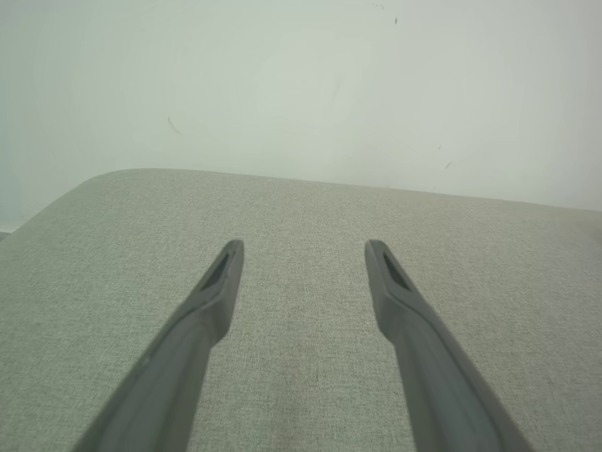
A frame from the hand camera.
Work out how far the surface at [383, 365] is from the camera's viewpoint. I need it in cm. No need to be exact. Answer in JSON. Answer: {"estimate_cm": 21}
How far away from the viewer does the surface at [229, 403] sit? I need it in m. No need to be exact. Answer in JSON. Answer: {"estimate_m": 0.19}
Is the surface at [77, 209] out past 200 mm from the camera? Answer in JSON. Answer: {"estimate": true}
